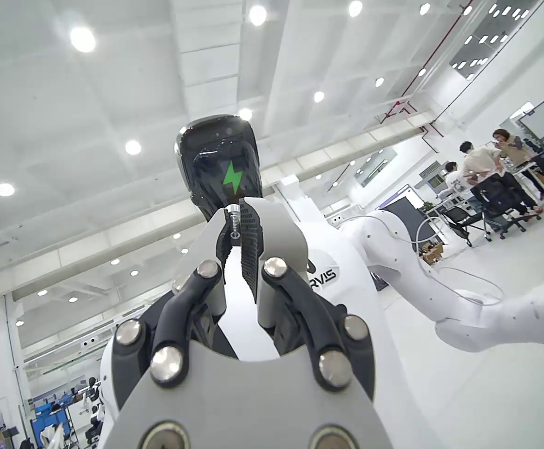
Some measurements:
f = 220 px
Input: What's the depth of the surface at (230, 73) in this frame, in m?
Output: 2.872 meters
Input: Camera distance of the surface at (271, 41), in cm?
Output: 280.7 centimeters
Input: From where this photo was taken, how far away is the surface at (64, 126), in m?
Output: 2.451 meters
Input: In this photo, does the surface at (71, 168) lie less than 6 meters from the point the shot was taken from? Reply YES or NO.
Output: YES
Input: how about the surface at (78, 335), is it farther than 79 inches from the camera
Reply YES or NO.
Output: YES
